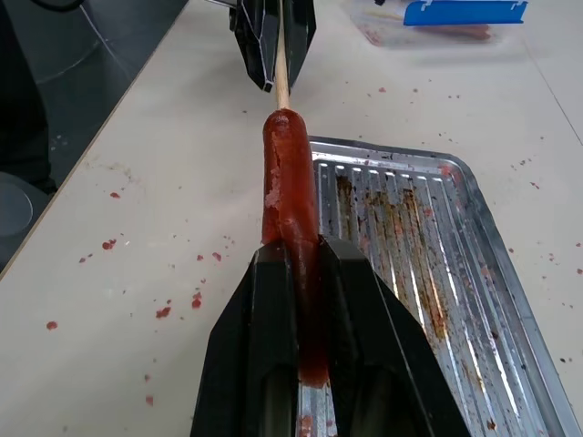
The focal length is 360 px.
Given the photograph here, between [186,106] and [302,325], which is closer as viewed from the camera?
[302,325]

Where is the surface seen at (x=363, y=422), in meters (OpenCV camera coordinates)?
(0.013, 0.036, 0.062)

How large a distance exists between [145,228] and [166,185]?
3.5 centimetres

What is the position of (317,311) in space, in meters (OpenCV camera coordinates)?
(0.007, 0.022, 0.083)

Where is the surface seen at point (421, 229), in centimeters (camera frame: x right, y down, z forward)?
(8.8, 0.8, 23.4)

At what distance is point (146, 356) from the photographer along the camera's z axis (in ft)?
0.556

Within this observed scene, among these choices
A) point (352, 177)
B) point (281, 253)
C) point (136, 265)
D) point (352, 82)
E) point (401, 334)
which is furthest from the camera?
point (352, 82)

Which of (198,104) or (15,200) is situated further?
(15,200)

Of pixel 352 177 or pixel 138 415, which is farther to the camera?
pixel 352 177

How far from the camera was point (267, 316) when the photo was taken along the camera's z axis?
66 millimetres

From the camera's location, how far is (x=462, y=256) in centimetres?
22.5

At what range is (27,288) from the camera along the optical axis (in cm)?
18.0

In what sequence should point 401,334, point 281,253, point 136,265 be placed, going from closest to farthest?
point 401,334 → point 281,253 → point 136,265

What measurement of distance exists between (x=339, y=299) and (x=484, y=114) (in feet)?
1.102

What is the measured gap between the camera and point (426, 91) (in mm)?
343

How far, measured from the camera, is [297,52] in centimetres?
14.6

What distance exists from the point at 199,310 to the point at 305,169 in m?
0.112

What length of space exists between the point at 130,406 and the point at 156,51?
28.9cm

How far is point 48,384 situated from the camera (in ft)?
0.516

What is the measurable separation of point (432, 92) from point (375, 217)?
18.1 cm

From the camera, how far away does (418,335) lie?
0.065 meters

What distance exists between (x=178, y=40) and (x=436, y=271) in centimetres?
30.2

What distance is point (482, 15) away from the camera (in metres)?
0.373
